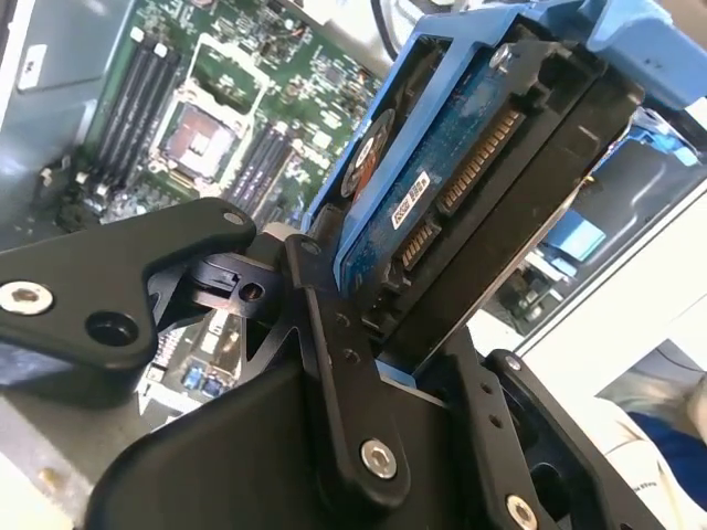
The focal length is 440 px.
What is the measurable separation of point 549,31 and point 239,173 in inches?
14.89

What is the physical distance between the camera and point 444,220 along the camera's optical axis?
3.72 inches

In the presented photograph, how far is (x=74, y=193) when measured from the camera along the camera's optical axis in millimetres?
439

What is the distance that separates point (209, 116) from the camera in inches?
15.90

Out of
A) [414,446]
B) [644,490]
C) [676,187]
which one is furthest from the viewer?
[644,490]

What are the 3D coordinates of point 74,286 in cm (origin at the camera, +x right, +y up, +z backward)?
(-4.3, -0.3, -6.7)

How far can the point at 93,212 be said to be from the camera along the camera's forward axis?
1.479ft

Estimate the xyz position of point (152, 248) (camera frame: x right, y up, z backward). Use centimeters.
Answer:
(-3.8, 0.4, -8.2)

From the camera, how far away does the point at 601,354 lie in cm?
58.8

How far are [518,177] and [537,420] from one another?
57mm

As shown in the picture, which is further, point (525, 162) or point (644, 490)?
point (644, 490)

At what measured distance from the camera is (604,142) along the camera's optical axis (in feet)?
0.263

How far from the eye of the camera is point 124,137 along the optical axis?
41.2 centimetres

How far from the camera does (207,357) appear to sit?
0.421 meters

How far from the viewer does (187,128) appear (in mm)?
409

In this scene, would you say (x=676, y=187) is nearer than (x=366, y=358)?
No

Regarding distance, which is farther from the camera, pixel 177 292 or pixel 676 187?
pixel 676 187

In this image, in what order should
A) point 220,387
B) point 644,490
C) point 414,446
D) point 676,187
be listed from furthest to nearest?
1. point 644,490
2. point 220,387
3. point 676,187
4. point 414,446

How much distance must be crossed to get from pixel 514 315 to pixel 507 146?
12.36 inches

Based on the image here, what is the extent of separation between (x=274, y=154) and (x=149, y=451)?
15.49 inches

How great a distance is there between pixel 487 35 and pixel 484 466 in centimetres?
9.2

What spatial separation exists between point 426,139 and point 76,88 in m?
0.363

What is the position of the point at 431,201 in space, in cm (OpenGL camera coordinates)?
(1.7, 1.5, -9.5)
